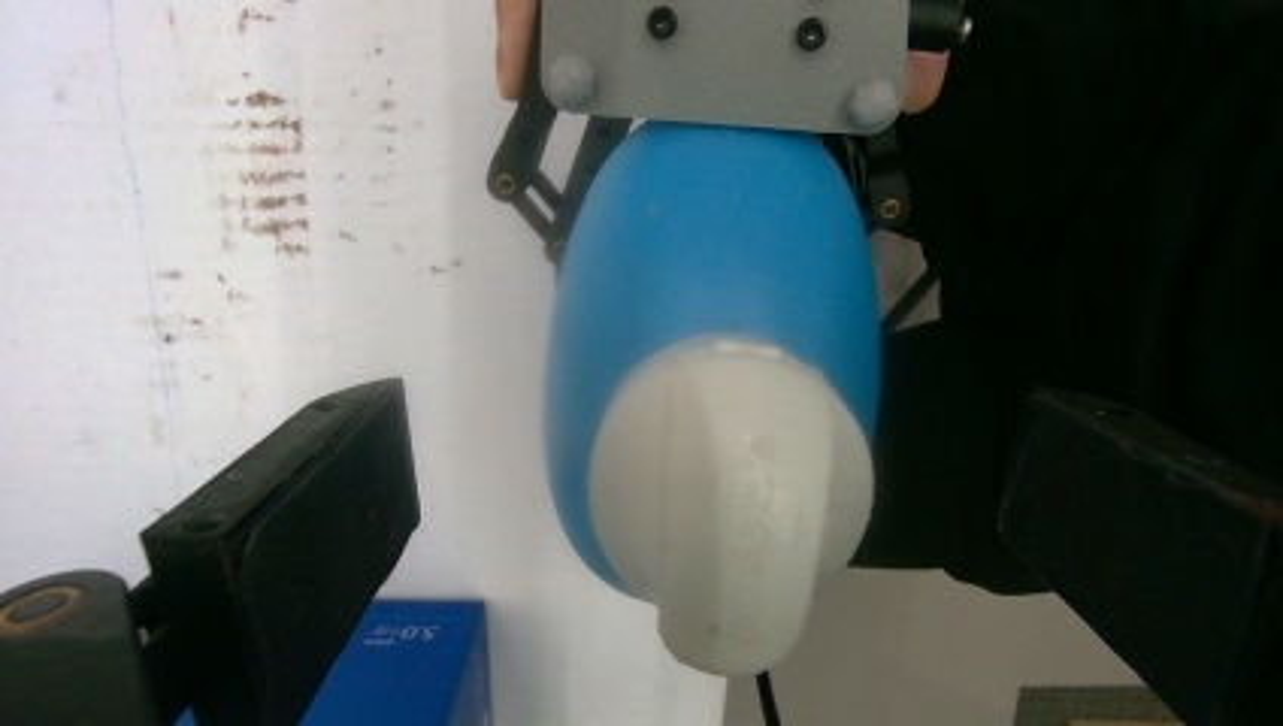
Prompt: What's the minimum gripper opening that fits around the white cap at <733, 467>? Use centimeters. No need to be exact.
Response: 4

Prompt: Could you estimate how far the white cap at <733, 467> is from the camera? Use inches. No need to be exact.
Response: 3

